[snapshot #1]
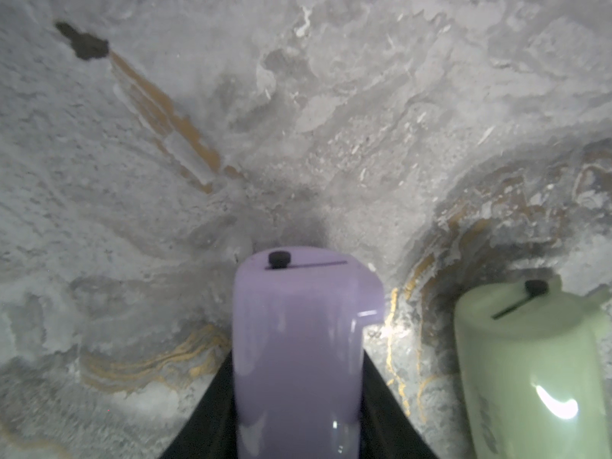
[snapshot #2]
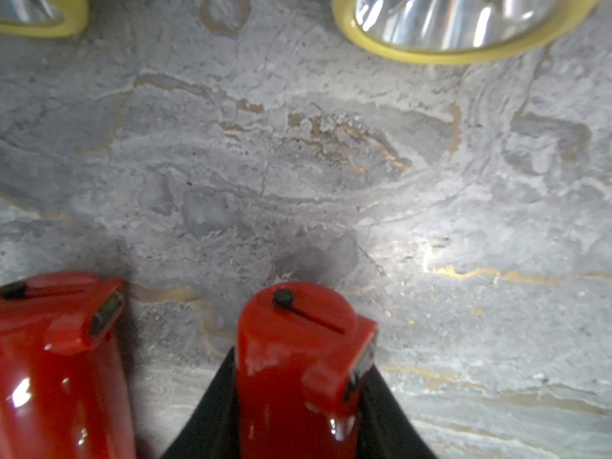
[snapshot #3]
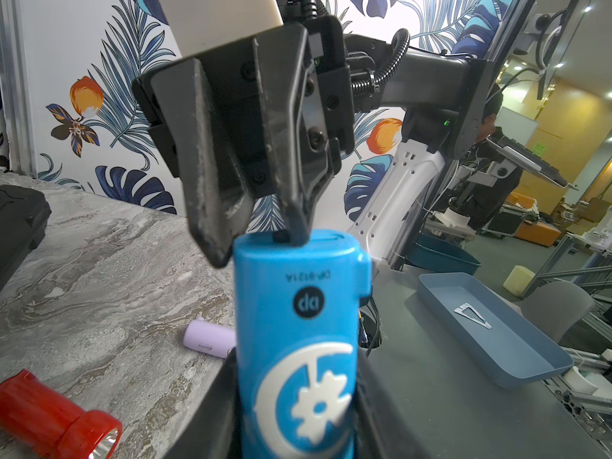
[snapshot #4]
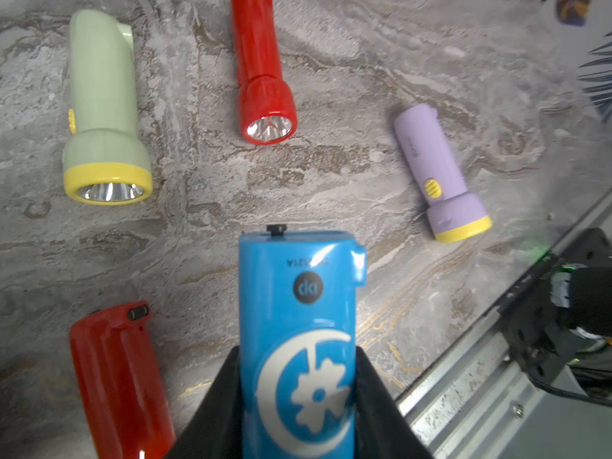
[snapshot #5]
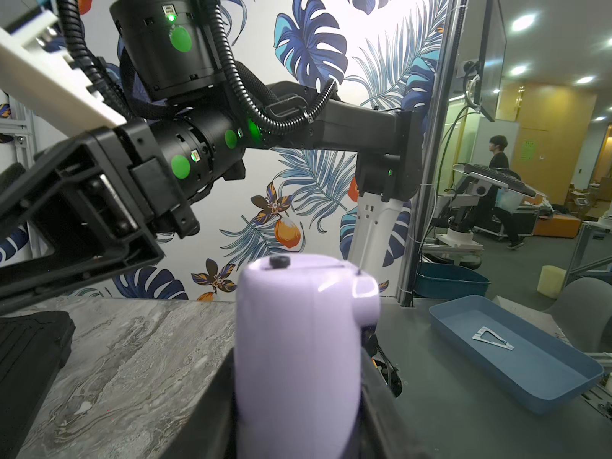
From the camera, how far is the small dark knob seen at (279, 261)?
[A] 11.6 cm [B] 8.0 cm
[B]
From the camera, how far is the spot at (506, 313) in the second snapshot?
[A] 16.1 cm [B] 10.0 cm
[B]
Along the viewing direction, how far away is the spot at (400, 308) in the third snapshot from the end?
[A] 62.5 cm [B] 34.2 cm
[A]
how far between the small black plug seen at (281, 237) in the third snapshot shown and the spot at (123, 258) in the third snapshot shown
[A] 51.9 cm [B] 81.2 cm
[A]
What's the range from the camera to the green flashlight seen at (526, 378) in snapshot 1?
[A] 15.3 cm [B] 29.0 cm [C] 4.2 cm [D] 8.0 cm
[D]
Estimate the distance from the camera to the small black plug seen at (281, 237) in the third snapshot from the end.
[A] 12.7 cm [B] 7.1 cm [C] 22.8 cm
[B]
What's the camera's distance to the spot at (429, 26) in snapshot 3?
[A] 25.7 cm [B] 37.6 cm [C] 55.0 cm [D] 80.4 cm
[C]
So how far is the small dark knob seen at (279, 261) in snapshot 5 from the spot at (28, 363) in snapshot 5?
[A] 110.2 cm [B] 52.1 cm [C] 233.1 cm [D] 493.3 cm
[B]
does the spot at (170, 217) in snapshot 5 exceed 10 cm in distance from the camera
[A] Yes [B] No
[A]
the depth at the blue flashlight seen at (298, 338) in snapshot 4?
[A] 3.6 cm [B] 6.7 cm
[B]
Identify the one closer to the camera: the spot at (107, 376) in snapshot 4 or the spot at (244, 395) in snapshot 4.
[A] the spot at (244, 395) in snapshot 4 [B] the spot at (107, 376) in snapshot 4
[A]
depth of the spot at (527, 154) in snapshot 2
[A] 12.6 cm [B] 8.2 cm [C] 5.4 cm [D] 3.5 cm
[B]
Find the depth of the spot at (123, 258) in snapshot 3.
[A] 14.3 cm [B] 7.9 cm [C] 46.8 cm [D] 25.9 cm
[C]
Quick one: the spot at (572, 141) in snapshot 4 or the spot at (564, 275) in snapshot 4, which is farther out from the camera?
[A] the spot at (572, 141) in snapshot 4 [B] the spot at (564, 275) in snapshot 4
[A]
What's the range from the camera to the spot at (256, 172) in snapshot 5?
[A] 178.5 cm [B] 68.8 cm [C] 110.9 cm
[B]
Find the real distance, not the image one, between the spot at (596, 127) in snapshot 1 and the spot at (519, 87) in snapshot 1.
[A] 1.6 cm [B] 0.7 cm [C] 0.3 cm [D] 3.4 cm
[D]
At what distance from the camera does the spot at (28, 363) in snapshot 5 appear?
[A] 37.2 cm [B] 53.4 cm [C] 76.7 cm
[A]
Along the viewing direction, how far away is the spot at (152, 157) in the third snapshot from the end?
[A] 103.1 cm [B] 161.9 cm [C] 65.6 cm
[C]
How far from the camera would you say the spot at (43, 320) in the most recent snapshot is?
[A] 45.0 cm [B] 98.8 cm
[A]
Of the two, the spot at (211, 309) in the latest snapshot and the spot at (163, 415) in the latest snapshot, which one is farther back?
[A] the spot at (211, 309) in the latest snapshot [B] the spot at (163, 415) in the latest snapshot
[A]
